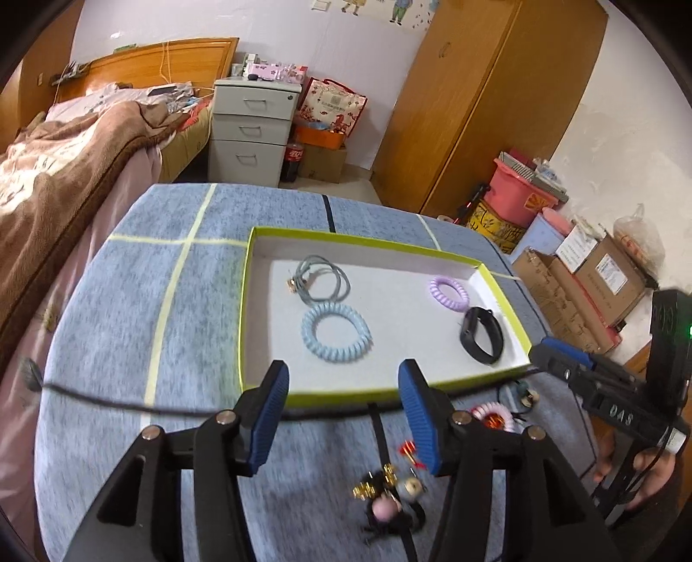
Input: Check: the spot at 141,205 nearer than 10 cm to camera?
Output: No.
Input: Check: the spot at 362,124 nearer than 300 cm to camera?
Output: Yes.
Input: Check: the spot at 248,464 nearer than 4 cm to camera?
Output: No.
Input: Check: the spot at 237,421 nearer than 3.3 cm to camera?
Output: No.
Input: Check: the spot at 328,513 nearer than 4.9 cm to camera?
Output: No.
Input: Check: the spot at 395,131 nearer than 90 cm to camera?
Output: No.
